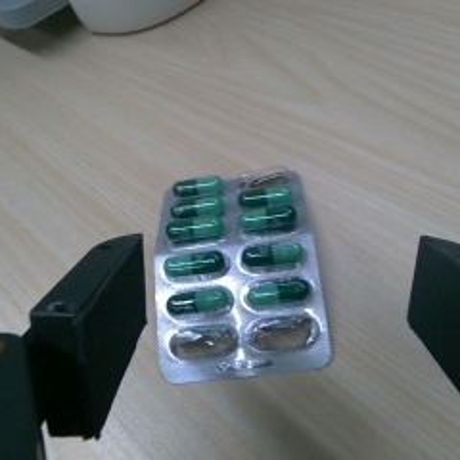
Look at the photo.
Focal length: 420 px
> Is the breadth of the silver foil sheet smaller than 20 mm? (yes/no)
No
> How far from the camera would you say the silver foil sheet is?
The silver foil sheet appears at a camera distance of 141 mm.
